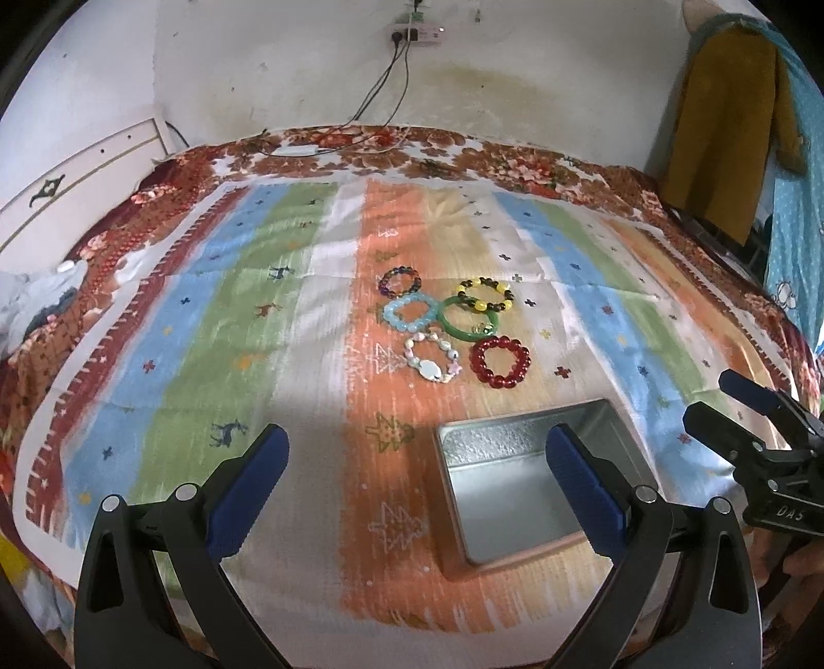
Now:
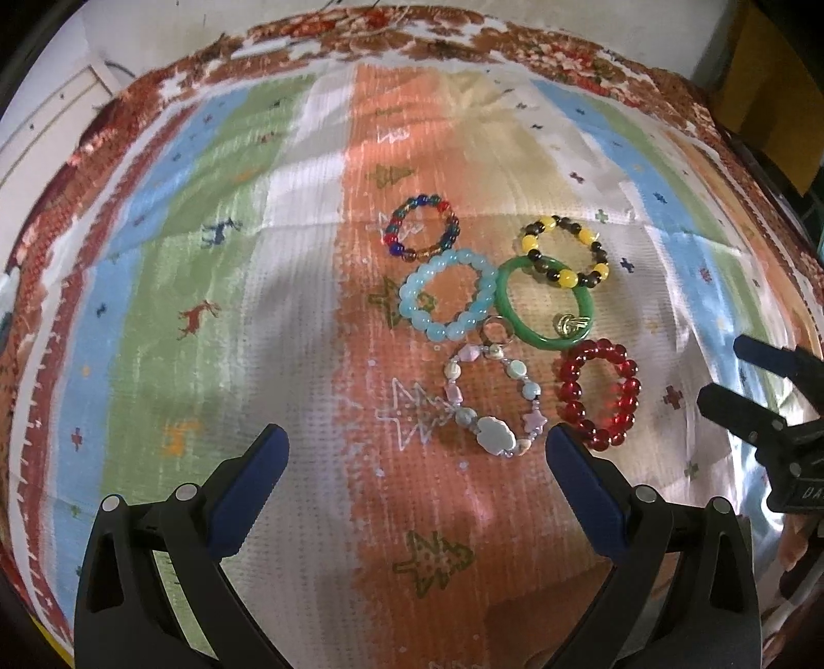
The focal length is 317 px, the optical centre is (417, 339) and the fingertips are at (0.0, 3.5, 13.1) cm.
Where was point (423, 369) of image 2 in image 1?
[393, 342]
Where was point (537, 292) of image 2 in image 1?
[463, 314]
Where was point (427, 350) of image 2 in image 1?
[396, 334]
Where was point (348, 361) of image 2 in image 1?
[354, 333]
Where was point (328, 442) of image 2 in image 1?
[338, 363]
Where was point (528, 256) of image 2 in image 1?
[458, 295]
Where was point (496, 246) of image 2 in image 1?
[442, 293]
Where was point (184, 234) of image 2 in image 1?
[257, 269]
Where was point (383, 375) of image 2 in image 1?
[372, 341]
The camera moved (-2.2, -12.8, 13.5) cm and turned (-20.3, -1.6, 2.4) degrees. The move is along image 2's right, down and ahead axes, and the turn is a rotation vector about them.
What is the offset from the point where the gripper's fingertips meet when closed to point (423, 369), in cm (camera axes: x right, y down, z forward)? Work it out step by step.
In image 1: (393, 342)
Lens distortion: small
Corrected for the turn = (393, 342) rotated by (20.3, 1.6, -2.4) degrees = (398, 226)
Parallax in y = 226 - 369 = -143 px
Pixels from centre = 226 - 339 = -113 px
Depth = (focal length * move down - pixels from centre * move ahead) / parallax = (317 * (-12.8) - (-113) * 13.5) / (-143) = (-4057.6 - (-1525.5)) / (-143) = -2532.1 / (-143) = 17.7 cm
Right of the camera = (x - centre x) * depth / focal length = (423 - 417) * 17.7 / 317 = 0.3 cm
Down from the camera = (y - centre y) * depth / focal length = (369 - 339) * 17.7 / 317 = 1.7 cm
From the fingertips = (right, down, depth) - fingertips = (0.3, 1.7, 17.7) - (0.0, 3.5, 13.1) = (0.3, -1.8, 4.6) cm
Between the fingers? no
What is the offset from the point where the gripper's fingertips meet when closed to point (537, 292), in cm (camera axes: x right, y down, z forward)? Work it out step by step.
In image 1: (463, 314)
Lens distortion: small
Corrected for the turn = (463, 314) rotated by (20.3, 1.6, -2.4) degrees = (473, 190)
Parallax in y = 190 - 292 = -102 px
Pixels from centre = 190 - 339 = -149 px
Depth = (focal length * move down - pixels from centre * move ahead) / parallax = (317 * (-12.8) - (-149) * 13.5) / (-102) = (-4057.6 - (-2011.5)) / (-102) = -2046.1 / (-102) = 20.1 cm
Right of the camera ≈ 8.1 cm
Down from the camera ≈ -3.2 cm
From the fingertips = (right, down, depth) - fingertips = (8.1, -3.2, 20.1) - (0.0, 3.5, 13.1) = (8.1, -6.7, 7.0) cm
Between the fingers? no
